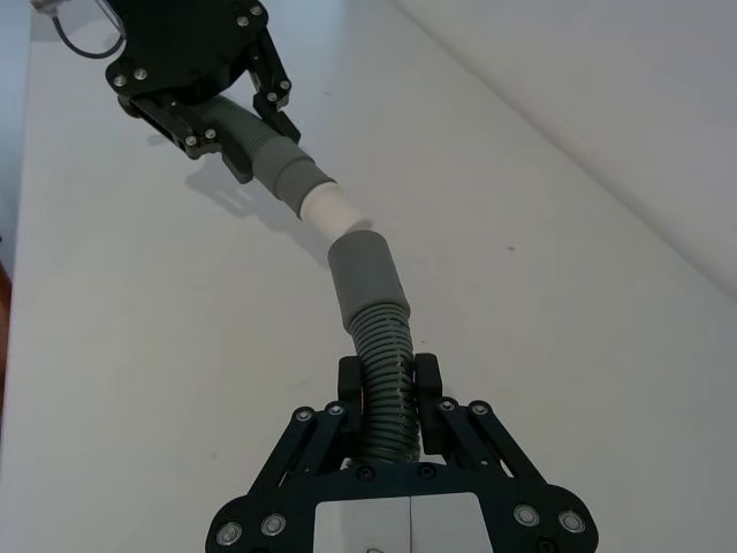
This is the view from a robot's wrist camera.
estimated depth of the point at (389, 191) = 37.3 cm.
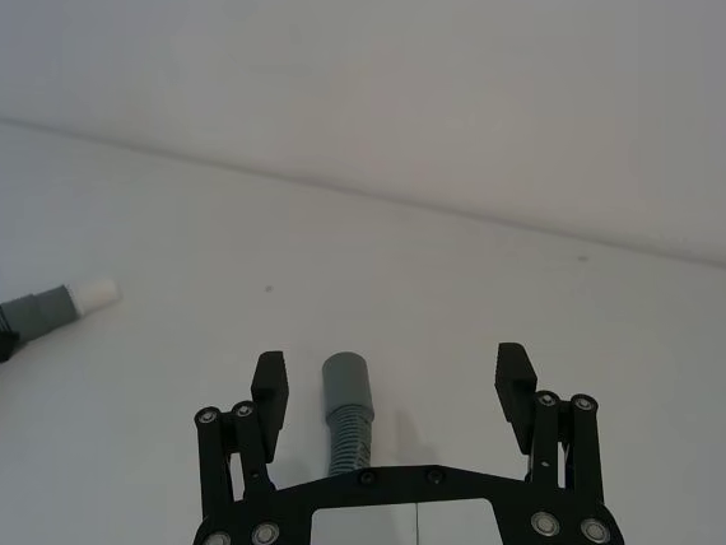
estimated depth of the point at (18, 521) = 27.0 cm.
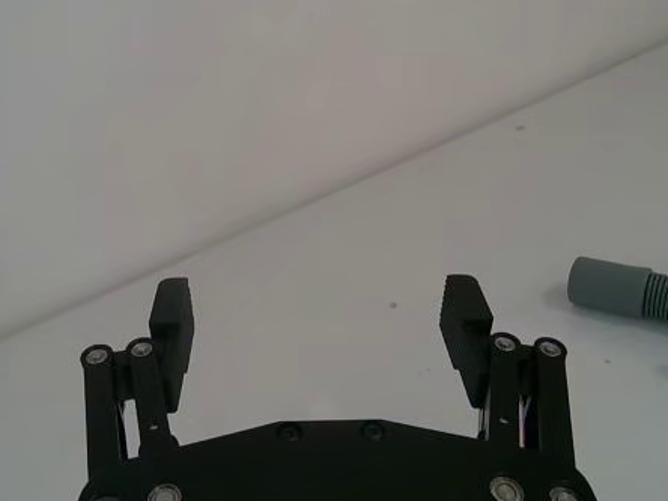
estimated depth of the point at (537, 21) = 54.8 cm.
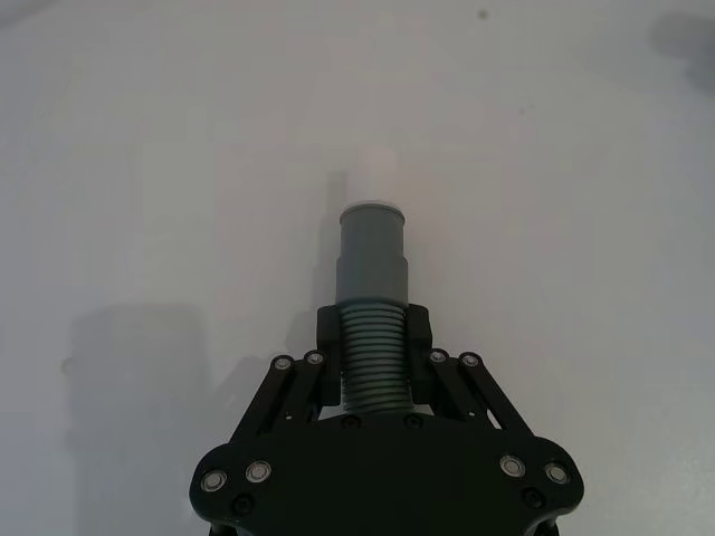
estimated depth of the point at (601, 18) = 26.2 cm.
